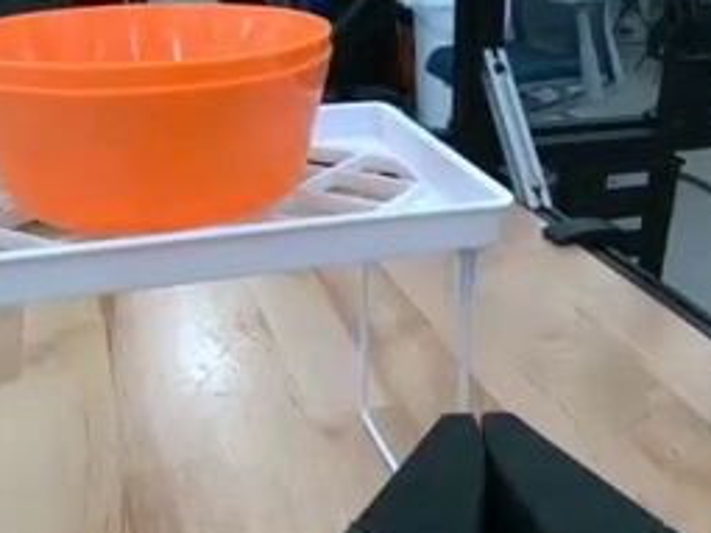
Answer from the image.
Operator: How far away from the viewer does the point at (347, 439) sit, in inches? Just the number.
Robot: 16.7
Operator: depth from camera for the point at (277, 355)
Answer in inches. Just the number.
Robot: 19.8
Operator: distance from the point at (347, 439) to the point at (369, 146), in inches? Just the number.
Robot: 5.7
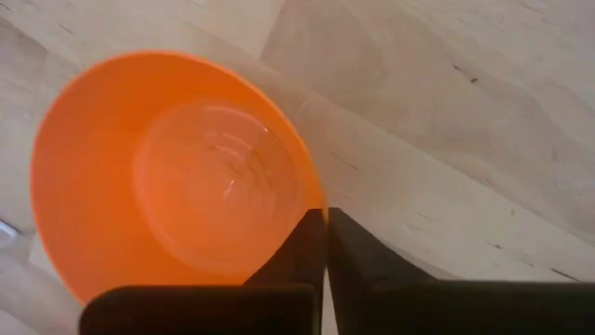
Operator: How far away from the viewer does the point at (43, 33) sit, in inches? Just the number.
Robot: 6.5
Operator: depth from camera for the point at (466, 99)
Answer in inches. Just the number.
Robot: 4.9
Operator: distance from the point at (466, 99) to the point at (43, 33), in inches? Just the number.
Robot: 8.5
